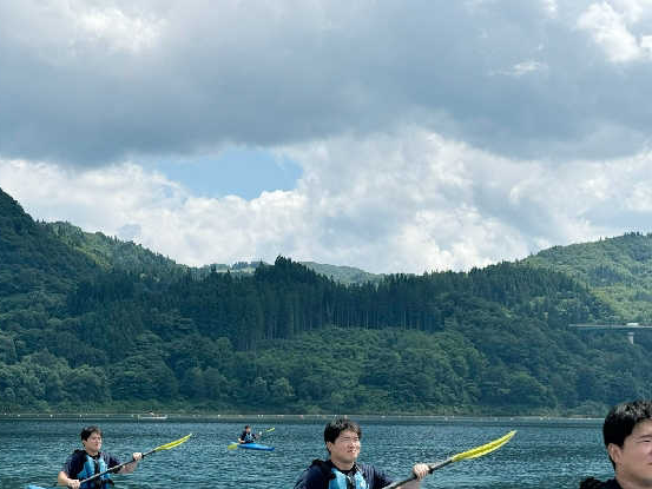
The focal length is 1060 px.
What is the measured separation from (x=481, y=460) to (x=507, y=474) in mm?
13289

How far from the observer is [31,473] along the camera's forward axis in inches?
1825

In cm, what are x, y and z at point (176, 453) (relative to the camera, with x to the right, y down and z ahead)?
(-946, 1320, 6678)

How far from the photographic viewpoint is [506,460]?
209ft

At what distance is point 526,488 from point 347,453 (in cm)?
2790

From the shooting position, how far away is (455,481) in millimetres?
44308

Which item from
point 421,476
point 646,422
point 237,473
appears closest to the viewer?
point 646,422

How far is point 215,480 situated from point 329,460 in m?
28.4

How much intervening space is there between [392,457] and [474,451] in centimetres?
5258

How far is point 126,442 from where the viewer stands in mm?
79365

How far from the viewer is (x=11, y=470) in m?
48.0

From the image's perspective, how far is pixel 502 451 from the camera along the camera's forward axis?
251 feet

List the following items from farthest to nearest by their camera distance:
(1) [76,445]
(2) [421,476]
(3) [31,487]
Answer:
(1) [76,445] → (3) [31,487] → (2) [421,476]

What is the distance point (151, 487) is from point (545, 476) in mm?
19372

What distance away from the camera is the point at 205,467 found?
52853mm

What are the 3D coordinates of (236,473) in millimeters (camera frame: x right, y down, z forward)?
(-4102, 10481, 48296)

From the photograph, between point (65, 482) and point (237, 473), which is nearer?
point (65, 482)

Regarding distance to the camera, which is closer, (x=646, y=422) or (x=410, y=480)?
(x=646, y=422)

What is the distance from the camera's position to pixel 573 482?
45.9 meters

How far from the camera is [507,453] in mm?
74043

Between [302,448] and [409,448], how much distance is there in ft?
28.1

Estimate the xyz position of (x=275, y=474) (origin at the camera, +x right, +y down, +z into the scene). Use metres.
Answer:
(-2.31, 10.49, 48.07)

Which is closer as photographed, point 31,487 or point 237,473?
point 31,487
